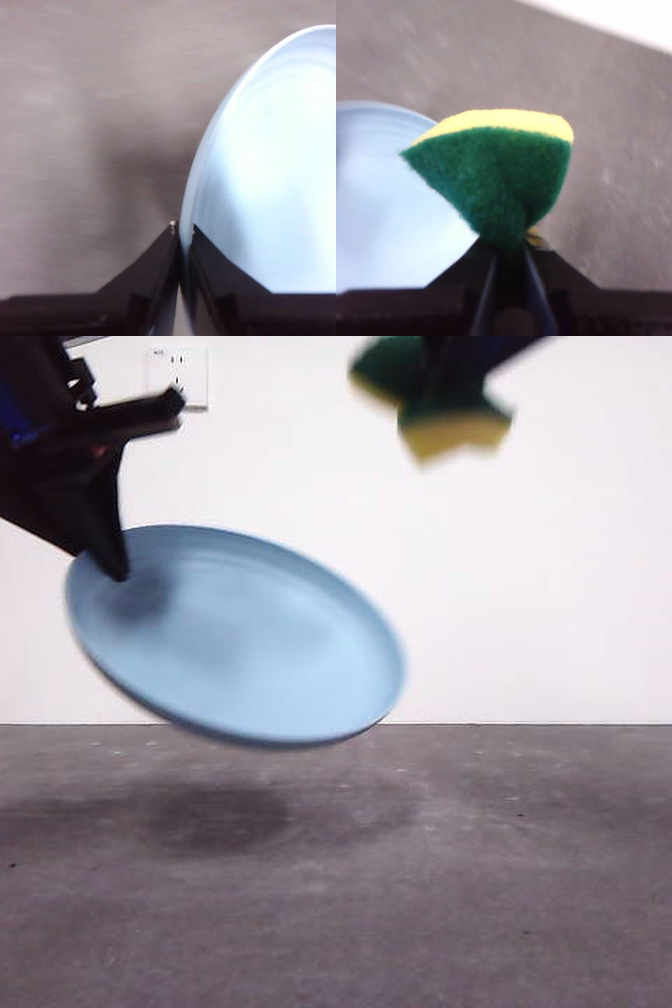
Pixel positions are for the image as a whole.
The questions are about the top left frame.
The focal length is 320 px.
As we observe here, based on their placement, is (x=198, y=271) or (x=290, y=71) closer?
(x=198, y=271)

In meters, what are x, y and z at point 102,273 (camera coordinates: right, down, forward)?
(-0.056, 0.091, 0.279)

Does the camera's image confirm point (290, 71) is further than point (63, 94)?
No

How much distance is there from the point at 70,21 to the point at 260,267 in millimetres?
372

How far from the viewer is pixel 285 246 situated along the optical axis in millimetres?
174

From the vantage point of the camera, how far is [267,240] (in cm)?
16.8

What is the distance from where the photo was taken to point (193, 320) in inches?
4.20

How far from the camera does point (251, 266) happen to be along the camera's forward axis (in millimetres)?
162

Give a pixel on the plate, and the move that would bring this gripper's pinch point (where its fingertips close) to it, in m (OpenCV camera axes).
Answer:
(304,175), offset (0.072, -0.023, 0.047)

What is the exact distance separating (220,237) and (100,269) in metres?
0.16

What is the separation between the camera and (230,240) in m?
0.15

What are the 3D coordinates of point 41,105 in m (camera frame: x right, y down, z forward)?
(-0.136, -0.068, 0.351)

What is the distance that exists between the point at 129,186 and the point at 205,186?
0.569 ft

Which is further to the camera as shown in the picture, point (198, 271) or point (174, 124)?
point (174, 124)

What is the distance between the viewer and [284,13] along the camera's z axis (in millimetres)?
416

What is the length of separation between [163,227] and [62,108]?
0.17m

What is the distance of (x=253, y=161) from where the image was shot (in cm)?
16.1

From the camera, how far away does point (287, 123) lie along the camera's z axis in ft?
0.56
